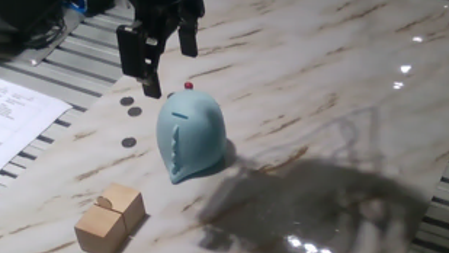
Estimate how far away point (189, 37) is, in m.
0.839
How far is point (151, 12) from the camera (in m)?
0.738
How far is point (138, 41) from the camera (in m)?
0.728
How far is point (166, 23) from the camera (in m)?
0.754
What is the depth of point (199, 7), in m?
0.824
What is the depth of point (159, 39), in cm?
75.8
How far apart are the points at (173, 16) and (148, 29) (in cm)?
4.7
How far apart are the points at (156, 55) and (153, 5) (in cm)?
6.3
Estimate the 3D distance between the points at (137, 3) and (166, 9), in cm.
4.2
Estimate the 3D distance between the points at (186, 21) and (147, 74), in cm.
8.4
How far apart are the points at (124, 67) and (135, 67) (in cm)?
1.7
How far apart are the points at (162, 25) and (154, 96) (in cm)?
8.9
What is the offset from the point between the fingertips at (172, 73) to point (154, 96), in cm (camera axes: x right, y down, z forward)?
-1.7, 3.5, -3.2
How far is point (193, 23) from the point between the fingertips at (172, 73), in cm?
6.6
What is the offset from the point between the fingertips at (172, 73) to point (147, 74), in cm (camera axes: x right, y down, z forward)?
-2.1, 1.5, -6.3
